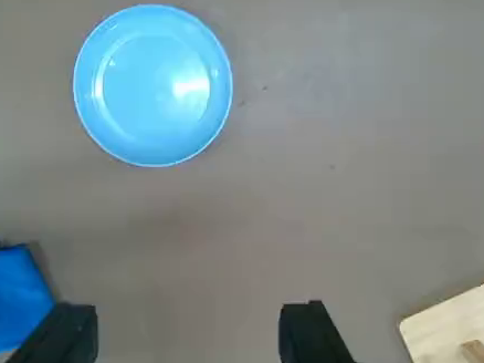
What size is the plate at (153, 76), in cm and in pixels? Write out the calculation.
Actual size ≈ 19.6 cm
Edges: (153, 6), (153, 166)
Size in the image = 166 - 6 = 160 px
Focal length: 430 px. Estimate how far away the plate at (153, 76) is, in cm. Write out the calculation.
Depth = focal length * actual size / size in the image = 430 * 19.6 / 160 = 52.7 cm
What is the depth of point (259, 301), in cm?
59.7
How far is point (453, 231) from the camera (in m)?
0.583
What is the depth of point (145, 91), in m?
0.545
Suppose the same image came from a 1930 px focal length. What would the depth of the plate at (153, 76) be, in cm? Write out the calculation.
Depth = focal length * actual size / size in the image = 1930 * 19.6 / 160 = 236.4 cm
